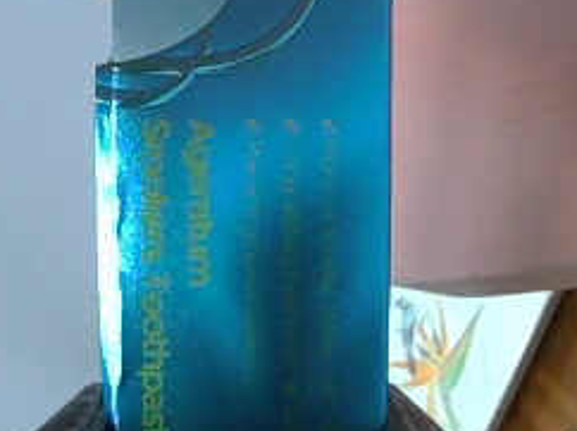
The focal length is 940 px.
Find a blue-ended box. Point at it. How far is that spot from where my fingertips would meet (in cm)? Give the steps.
Where the fingertips would meet: pixel (246, 399), depth ≈ 14.9 cm
Blue-ended box: pixel (244, 86), depth ≈ 12.4 cm
Ahead = object depth − fingertip depth = 12.4 − 14.9 = -2.5 cm
Right of the fingertips ≈ 0.0 cm
Down from the fingertips ≈ -4.4 cm
Straight-line distance = √(ahead² + right² + down²) = √((-2.5)² + 0.0² + (-4.4)²) = 5.1 cm
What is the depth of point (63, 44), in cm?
59.4
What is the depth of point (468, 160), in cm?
18.3
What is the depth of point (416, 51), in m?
0.206
